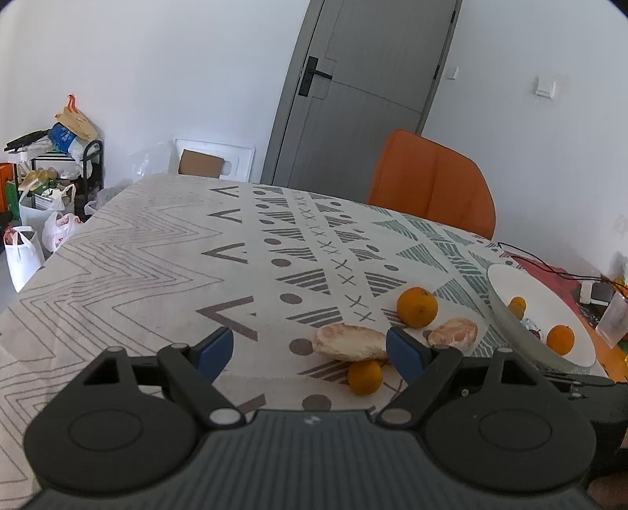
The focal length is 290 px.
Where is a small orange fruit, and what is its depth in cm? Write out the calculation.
Location: (417, 307)
Edges: (402, 321), (431, 293)
Apparent size = sqrt((431 - 402)^2 + (321 - 293)^2) = 40 px
Real size: about 3.6 cm
Depth = focal length * real size / apparent size = 290 * 3.6 / 40 = 26.1 cm
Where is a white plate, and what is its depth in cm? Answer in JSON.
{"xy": [546, 310], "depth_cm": 33.0}
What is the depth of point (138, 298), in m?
0.187
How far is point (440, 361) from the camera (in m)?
0.086
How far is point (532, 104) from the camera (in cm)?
82.3
